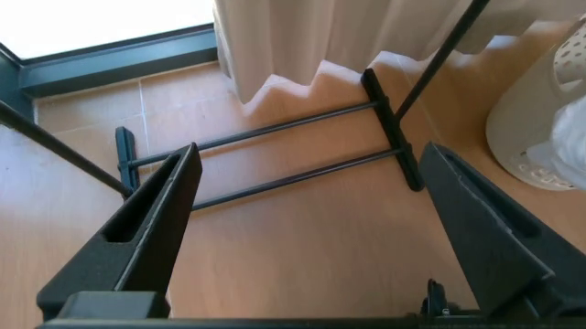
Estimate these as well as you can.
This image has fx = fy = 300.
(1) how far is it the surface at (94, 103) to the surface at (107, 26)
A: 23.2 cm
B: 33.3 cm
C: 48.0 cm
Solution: A
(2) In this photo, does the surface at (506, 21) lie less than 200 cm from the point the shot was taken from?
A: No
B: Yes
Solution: B
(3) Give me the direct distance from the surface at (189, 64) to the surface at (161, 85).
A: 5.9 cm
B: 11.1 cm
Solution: B
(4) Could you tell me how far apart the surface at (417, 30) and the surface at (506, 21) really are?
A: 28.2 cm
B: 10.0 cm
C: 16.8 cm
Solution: A
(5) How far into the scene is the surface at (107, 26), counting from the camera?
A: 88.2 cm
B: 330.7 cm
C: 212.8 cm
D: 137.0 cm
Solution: A
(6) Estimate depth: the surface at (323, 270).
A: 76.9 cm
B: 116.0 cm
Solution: A
